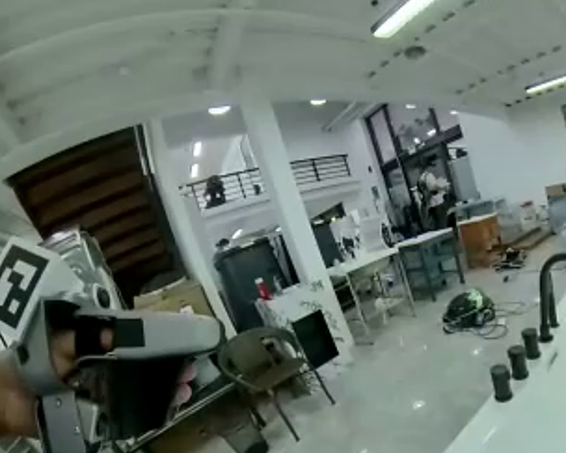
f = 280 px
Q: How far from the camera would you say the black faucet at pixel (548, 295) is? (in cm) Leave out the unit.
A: 53.4
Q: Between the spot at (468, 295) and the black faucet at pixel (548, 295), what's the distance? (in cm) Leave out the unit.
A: 173.5
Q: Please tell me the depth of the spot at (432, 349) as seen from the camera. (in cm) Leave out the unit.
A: 179.9
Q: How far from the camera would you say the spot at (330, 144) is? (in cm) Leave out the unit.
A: 883.8
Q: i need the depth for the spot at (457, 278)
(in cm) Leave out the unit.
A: 338.4
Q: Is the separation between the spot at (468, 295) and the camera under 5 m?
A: Yes
